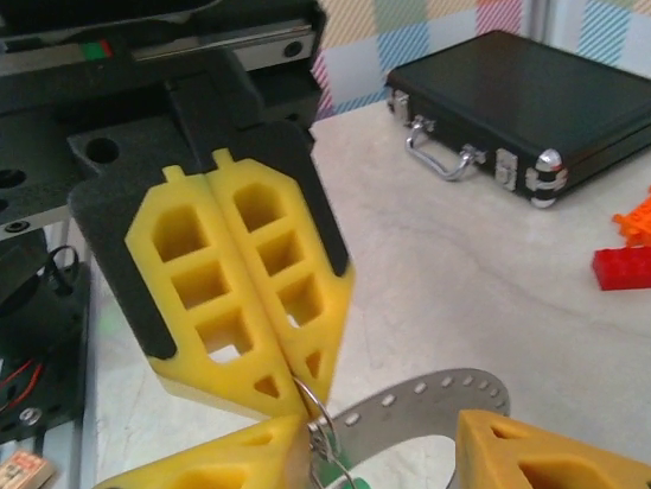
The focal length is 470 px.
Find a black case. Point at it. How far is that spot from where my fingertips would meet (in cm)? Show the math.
Where the fingertips would meet: pixel (381, 438), depth ≈ 9.3 cm
Black case: pixel (534, 101), depth ≈ 51.1 cm
Ahead = object depth - fingertip depth = 51.1 - 9.3 = 41.8 cm
Right of the fingertips ≈ 17.5 cm
Down from the fingertips ≈ -21.2 cm
Distance = √(ahead² + right² + down²) = √(41.8² + 17.5² + (-21.2)²) = 50.0 cm
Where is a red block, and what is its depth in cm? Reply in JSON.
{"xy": [638, 266], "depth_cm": 38.7}
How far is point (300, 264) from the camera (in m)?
0.109
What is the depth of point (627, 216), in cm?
43.3
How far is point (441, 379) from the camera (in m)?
0.138
